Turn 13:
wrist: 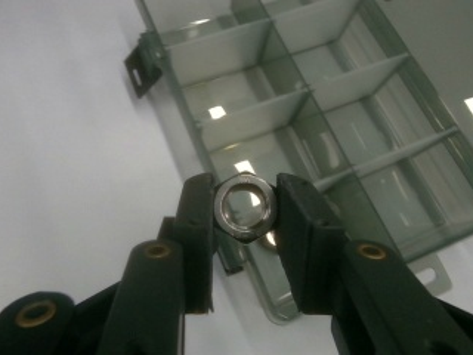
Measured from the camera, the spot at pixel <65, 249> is 0.172 m away.
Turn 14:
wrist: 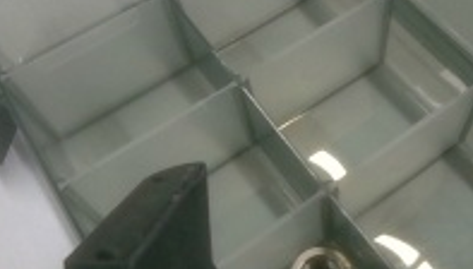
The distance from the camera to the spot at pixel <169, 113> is 0.219 m.
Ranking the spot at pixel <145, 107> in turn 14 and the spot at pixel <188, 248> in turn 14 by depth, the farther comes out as the spot at pixel <145, 107> in turn 14.
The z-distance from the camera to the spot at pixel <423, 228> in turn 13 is 0.201 m.
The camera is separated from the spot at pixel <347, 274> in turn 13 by 0.064 m.
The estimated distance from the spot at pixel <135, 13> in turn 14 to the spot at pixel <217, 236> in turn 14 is 0.084 m.
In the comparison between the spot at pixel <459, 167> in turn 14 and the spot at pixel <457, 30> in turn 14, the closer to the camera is the spot at pixel <459, 167> in turn 14.
